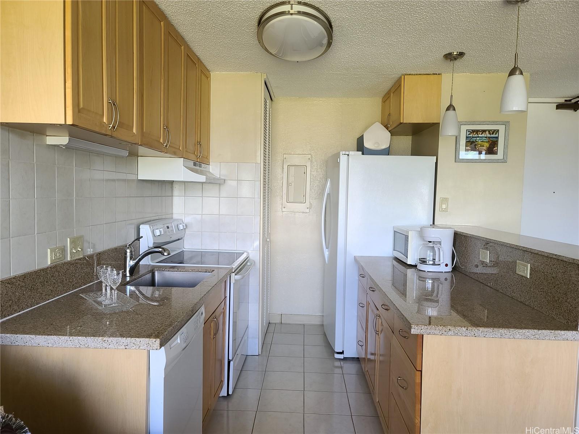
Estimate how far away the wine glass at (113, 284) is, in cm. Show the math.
Opposite edges: (120, 270), (113, 303)
Actual size ≈ 15.1 cm
Size in pixels = sqrt((120 - 113)^2 + (303 - 270)^2) = 34 px
Focal length ≈ 420 px
Distance from the camera = focal length * actual size / size in pixels = 420 * 15.1 / 34 = 186.5 cm
